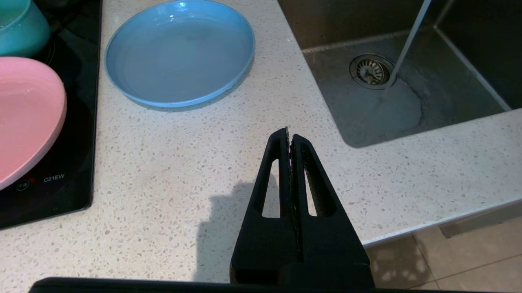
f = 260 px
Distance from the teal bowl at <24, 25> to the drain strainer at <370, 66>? 663mm
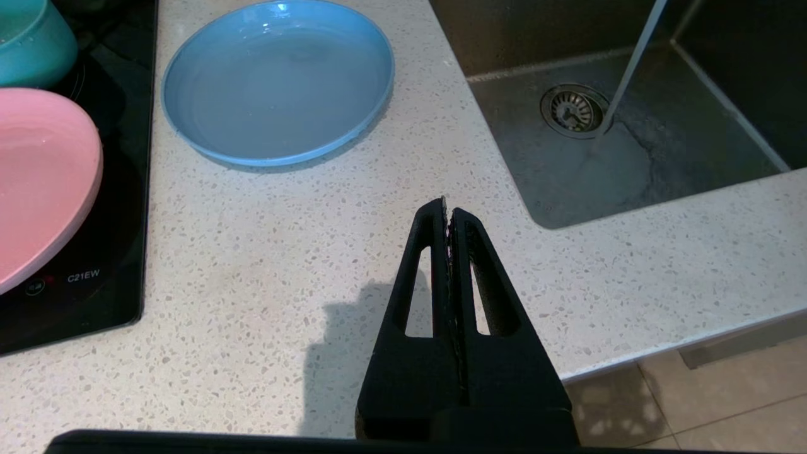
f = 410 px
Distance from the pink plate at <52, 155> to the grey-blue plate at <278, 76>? 194mm
